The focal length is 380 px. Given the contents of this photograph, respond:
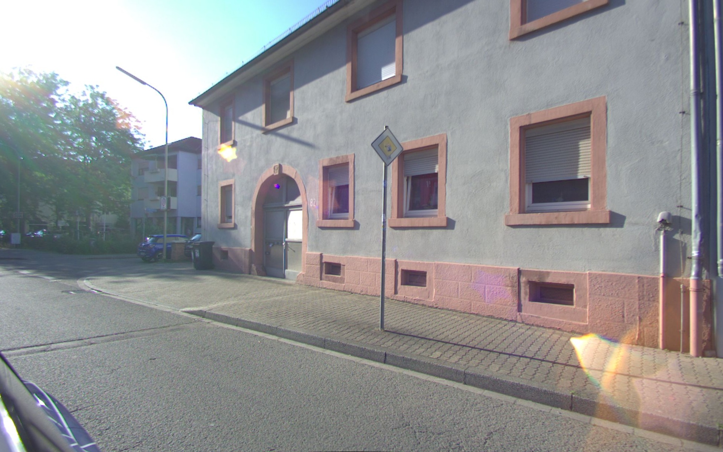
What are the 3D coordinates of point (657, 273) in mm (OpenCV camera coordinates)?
(3754, 585, 4680)

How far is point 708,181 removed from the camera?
4.33 m

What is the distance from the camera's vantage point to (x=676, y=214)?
4.53 metres

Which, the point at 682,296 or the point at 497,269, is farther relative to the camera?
the point at 497,269

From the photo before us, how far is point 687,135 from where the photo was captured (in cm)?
455

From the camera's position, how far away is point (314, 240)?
999 centimetres

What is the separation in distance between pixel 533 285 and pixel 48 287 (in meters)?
12.6

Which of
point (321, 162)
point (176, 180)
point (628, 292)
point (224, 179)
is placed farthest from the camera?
point (176, 180)

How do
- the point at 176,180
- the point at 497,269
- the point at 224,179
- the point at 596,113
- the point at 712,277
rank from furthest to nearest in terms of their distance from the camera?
the point at 176,180
the point at 224,179
the point at 497,269
the point at 596,113
the point at 712,277

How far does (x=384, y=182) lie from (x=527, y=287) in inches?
145

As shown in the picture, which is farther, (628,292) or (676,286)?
(628,292)

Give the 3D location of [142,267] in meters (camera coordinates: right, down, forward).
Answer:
(-9.60, 1.87, 16.91)

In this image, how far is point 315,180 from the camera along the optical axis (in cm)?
1002

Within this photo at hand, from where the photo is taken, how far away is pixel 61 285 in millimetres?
11292

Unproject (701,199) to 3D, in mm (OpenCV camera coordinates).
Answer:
(4049, -291, 4406)

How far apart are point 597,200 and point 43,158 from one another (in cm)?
4494

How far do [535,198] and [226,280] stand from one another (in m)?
8.68

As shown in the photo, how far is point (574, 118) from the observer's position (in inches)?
222

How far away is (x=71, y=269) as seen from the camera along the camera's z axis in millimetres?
16004

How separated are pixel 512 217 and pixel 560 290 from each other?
1274 millimetres

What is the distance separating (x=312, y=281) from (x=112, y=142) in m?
42.4

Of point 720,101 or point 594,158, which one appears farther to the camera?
point 594,158

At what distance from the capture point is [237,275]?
12490mm
